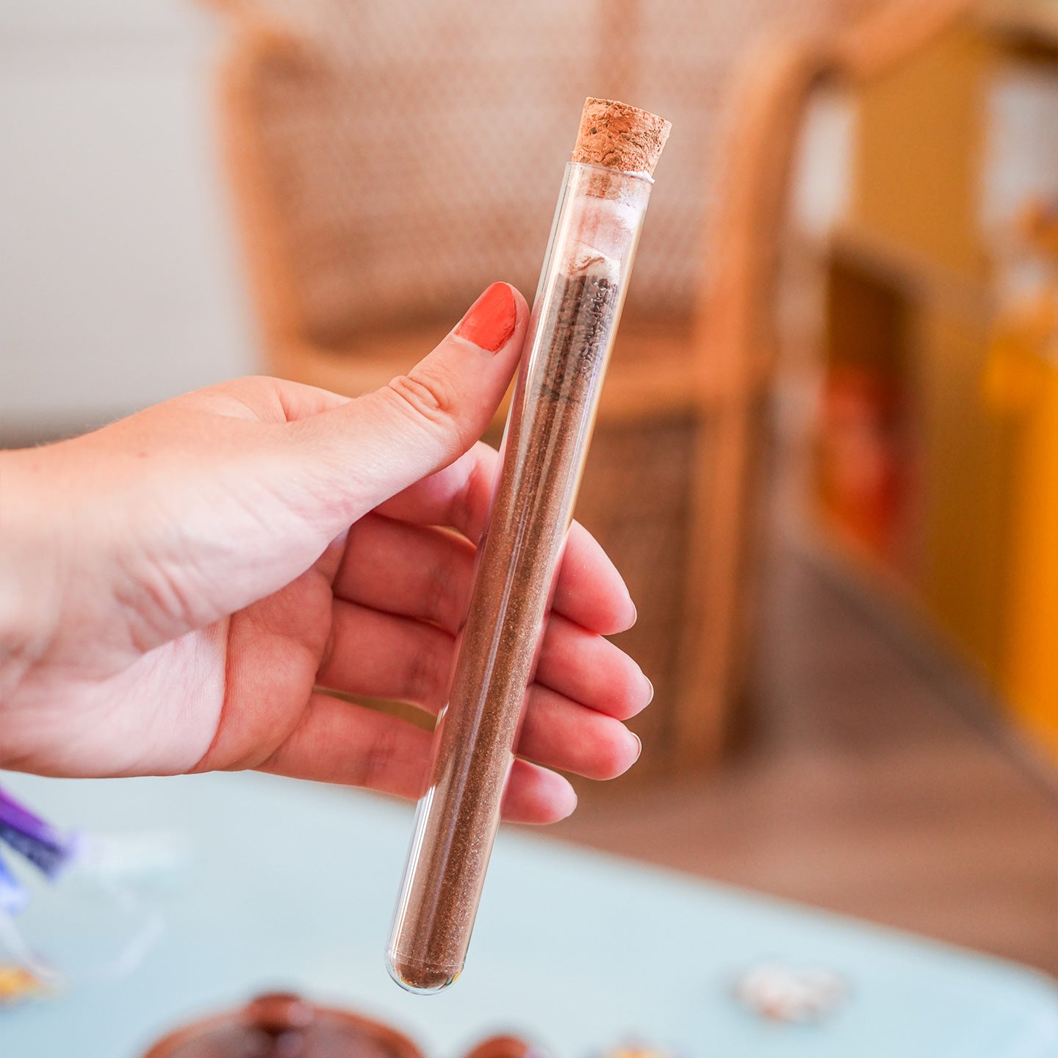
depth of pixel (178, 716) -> About 413 millimetres
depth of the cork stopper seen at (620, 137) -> About 348 millimetres
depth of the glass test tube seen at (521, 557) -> About 369 millimetres
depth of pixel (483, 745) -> About 378 millimetres
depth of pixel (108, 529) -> About 372 millimetres
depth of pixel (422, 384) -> About 385 millimetres
